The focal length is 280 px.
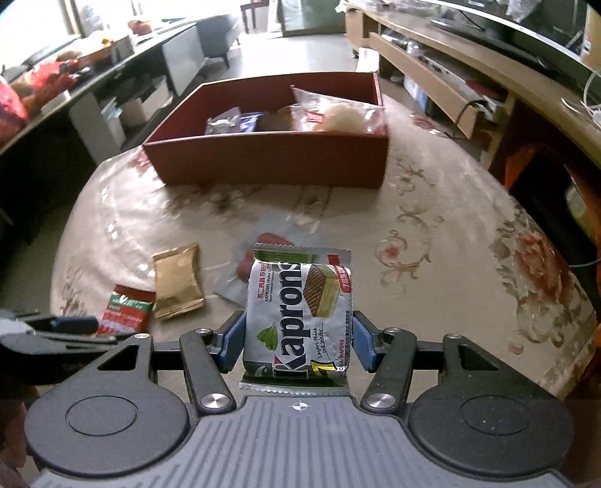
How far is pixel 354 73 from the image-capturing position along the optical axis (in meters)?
0.335

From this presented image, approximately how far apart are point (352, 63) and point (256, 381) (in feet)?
5.779

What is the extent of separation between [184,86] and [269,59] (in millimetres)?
769

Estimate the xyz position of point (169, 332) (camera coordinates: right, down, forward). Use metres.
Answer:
(-0.116, 0.069, 0.223)

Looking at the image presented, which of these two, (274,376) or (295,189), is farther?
(295,189)

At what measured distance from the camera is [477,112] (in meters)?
0.326

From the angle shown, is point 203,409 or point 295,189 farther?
point 295,189

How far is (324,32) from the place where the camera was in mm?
2037

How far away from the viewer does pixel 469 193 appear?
0.904 feet

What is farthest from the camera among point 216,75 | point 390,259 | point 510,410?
point 216,75

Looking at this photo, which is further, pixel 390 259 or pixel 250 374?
pixel 390 259

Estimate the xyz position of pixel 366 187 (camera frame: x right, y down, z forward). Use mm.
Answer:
(71, -72, 292)

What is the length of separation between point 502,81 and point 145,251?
51.8 centimetres

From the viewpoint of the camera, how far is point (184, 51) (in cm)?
103.6

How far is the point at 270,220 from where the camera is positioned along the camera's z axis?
0.270m

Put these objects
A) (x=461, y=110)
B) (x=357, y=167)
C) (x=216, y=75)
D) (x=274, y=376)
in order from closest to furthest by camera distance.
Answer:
1. (x=274, y=376)
2. (x=357, y=167)
3. (x=461, y=110)
4. (x=216, y=75)

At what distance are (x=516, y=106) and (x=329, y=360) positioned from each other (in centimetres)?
44.7

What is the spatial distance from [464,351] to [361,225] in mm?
200

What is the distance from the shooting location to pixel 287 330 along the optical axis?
0.128 m

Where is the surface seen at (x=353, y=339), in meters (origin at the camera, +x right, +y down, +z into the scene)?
(0.024, 0.039, 0.122)

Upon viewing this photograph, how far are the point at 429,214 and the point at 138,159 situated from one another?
435mm

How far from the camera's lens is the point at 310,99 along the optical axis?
0.245 metres

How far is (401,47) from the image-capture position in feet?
1.912
